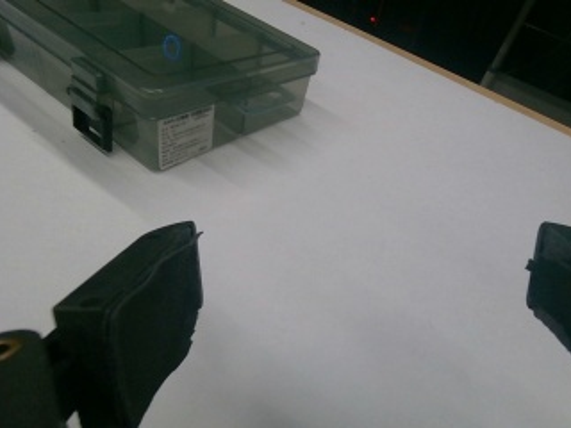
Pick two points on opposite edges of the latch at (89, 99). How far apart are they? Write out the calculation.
Actual size ≈ 4.2 cm
Opposite edges: (82, 59), (97, 145)
Apparent size = √((97 - 82)² + (145 - 59)²) = 87 px
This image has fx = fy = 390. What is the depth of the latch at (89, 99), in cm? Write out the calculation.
Depth = focal length · actual size / apparent size = 390 · 4.2 / 87 = 18.8 cm
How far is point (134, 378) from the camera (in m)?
0.062
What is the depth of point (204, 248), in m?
0.174
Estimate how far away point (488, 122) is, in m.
0.373
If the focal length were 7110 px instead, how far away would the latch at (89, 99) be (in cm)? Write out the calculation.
Depth = focal length · actual size / apparent size = 7110 · 4.2 / 87 = 343.2 cm
